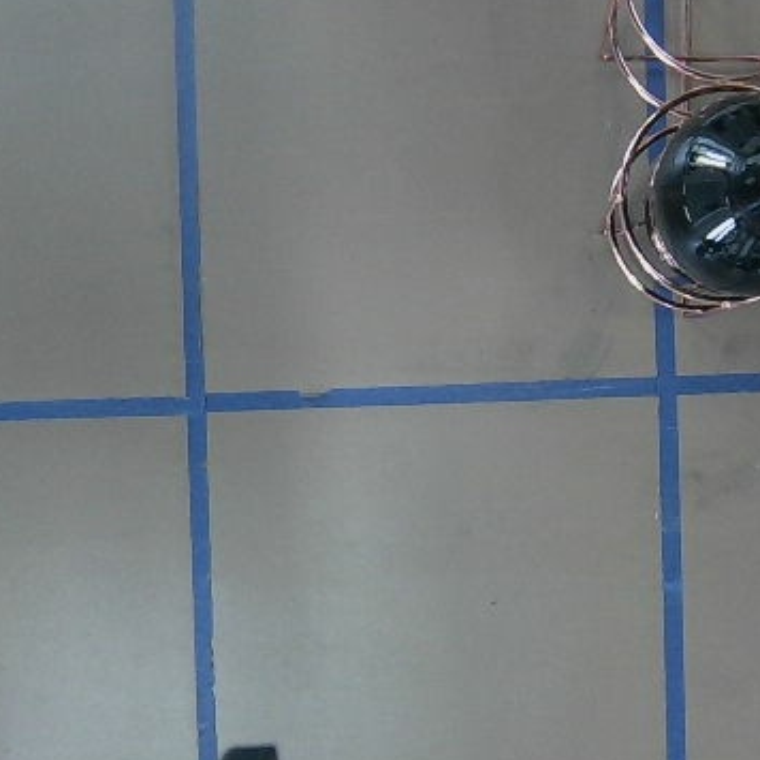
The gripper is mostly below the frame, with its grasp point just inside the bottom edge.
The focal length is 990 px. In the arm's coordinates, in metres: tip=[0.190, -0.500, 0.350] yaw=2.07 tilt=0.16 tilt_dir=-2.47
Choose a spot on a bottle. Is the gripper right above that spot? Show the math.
Bottle: at (737, 184)
Where the gripper would land: (548, 537)
Gap right in the image: about 0.064 m
Gap up in the image: about 0.134 m
Image right, in the arm's axes = (cos(yaw), sin(yaw)) = (cos(2.07), sin(2.07)) = (-0.479, 0.878)
Image up, in the arm's axes = (-sin(yaw), cos(yaw)) = (-0.878, -0.479)
Move = gap right * image right + gap up * image up = 0.064 * (-0.479, 0.878) + 0.134 * (-0.878, -0.479) = (-0.148, -0.008) m
Goal = tip + move = (0.190, -0.500) + (-0.148, -0.008) = (0.042, -0.508) m
Length of the move = sqrt((-0.148)^2 + (-0.008)^2) = 0.148 m
Lined up (within 0.02 m)? 0.148 >= 0.02, so no
